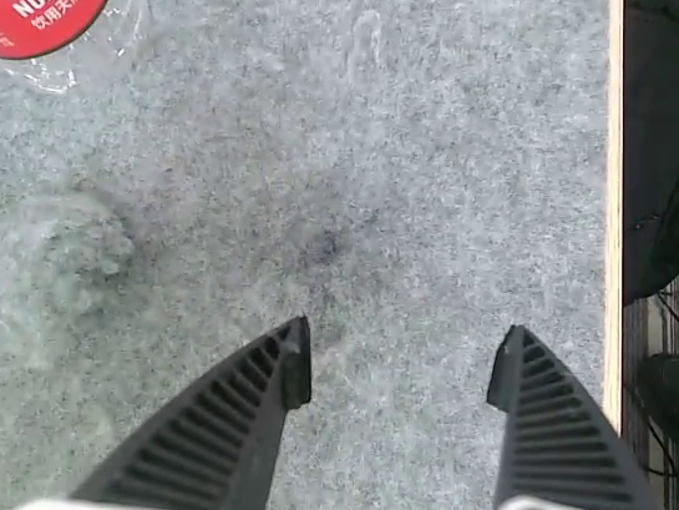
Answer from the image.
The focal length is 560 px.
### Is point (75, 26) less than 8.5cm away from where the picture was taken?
Nope

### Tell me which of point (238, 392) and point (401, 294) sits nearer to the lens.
Point (238, 392)

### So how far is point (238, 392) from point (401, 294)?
Approximately 11.1cm

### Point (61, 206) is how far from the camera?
Approximately 19.7cm

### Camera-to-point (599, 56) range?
Approximately 22.0cm

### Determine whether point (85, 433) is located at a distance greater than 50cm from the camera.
Nope

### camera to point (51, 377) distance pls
Approximately 21.5cm

